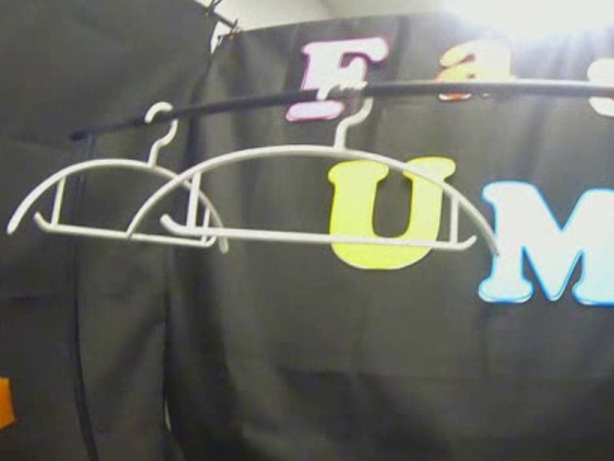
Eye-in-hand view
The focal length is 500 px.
How far does the camera sit from the spot at (x=402, y=347)?
Answer:
~98.8 cm
How far away from the viewer does the spot at (x=319, y=244) sit?
Answer:
~116.5 cm
between the spot at (x=390, y=387) and the spot at (x=593, y=27) which is further from camera
Answer:
the spot at (x=593, y=27)
